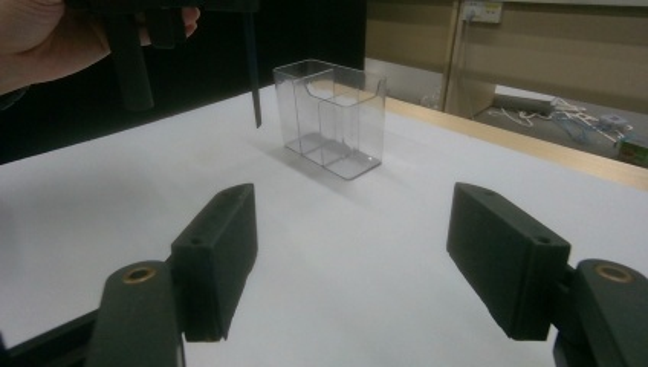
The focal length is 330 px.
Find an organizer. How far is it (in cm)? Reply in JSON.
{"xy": [332, 116], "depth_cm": 33.5}
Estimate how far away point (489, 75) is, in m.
1.573
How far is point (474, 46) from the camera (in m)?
1.549
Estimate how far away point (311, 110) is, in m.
0.357
